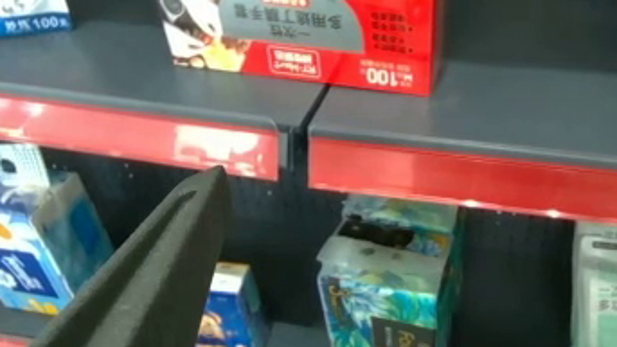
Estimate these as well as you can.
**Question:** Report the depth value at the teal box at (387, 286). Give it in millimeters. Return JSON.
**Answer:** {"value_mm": 593}

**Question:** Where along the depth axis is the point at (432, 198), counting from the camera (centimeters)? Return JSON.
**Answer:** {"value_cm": 43.6}

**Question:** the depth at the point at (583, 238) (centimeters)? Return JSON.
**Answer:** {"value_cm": 67.7}

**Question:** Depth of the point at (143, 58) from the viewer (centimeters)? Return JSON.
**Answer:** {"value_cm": 56.3}

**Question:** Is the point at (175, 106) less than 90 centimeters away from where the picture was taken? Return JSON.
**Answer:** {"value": true}

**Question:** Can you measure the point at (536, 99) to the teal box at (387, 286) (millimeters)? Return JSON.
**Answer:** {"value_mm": 241}

